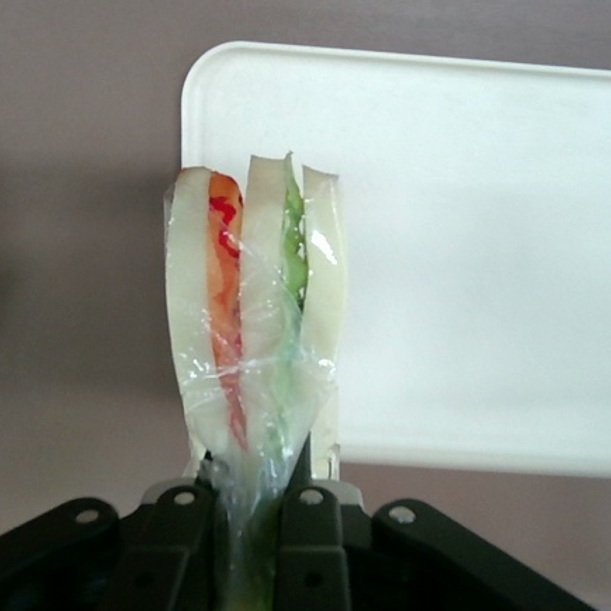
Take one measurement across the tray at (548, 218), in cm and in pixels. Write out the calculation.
Actual size ≈ 27.6 cm
Edges: (451, 467), (478, 61)
Size in pixels = √((478 − 451)² + (467 − 61)²) = 407 px
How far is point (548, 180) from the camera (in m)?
0.326
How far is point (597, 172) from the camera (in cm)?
32.4
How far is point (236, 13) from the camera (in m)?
0.299
